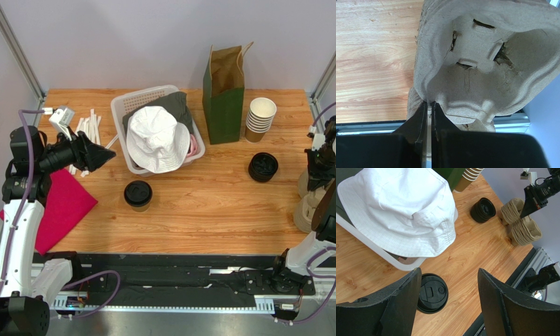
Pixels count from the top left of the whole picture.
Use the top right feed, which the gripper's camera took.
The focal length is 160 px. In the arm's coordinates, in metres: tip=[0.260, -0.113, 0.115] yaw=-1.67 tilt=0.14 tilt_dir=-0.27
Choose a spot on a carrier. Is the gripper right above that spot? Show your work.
Carrier: at (494, 54)
Where the gripper would land: (427, 50)
Offset right in the picture ≈ 0.073 m
Offset up in the picture ≈ 0.024 m (as if seen from straight overhead; perspective puts the point's pixel below the landing spot)
Picture right, in the arm's axes = (cos(yaw), sin(yaw)) = (cos(-1.67), sin(-1.67)) = (-0.099, -0.995)
Picture up, in the arm's axes = (-sin(yaw), cos(yaw)) = (0.995, -0.099)
Move = offset right · picture right + offset up · picture up = 0.073 · (-0.099, -0.995) + 0.024 · (0.995, -0.099) = (0.017, -0.075) m
Goal = tip + move = (0.260, -0.113) + (0.017, -0.075) = (0.277, -0.188) m
Distance to move = √(0.017² + (-0.075)²) = 0.077 m
Lined up (within 0.02 m)? 0.077 ≥ 0.02, so no
